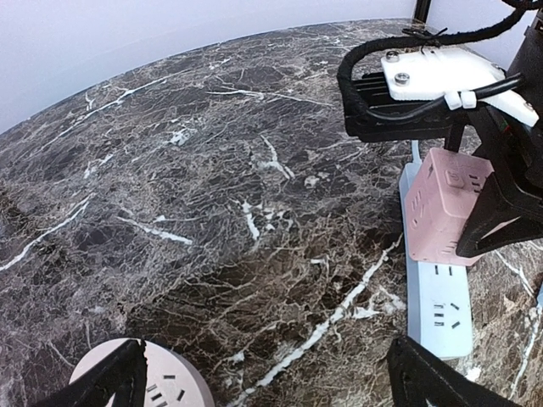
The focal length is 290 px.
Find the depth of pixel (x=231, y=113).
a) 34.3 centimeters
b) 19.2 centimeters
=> a
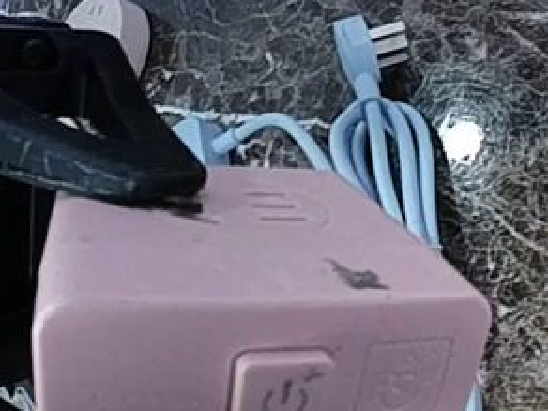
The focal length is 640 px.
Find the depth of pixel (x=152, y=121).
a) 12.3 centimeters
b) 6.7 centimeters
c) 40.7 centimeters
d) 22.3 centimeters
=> a
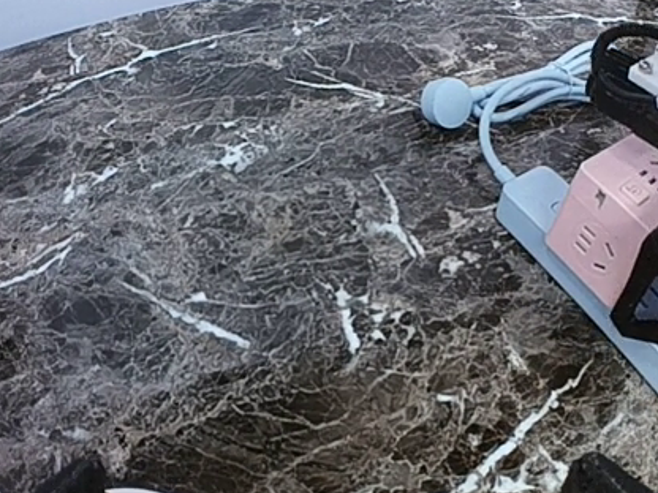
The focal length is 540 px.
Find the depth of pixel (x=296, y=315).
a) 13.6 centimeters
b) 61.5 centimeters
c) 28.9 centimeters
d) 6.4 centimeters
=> c
